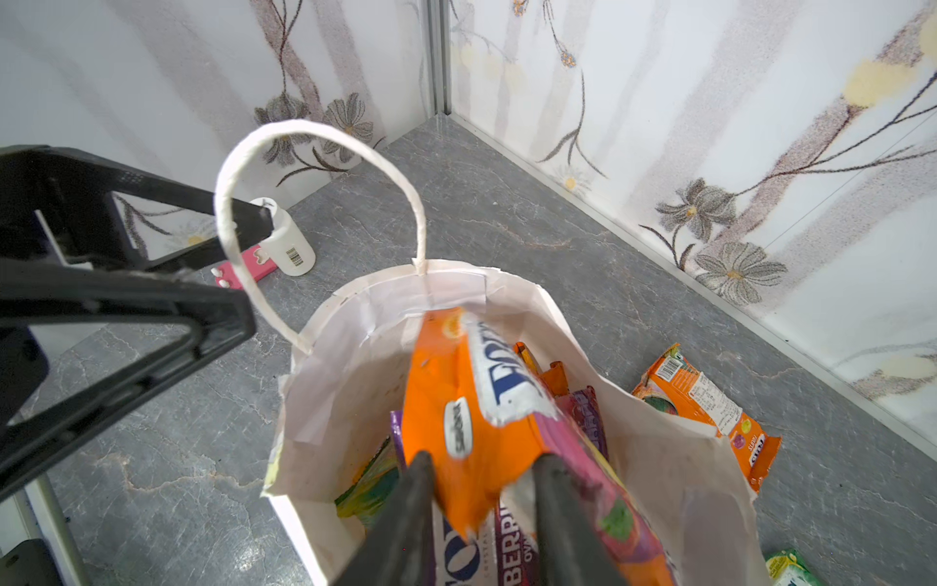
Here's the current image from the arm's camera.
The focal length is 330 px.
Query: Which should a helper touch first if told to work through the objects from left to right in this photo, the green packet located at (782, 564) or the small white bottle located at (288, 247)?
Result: the small white bottle
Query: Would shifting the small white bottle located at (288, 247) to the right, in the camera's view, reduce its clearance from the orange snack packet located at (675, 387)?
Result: yes
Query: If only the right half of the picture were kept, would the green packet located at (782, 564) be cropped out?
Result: no
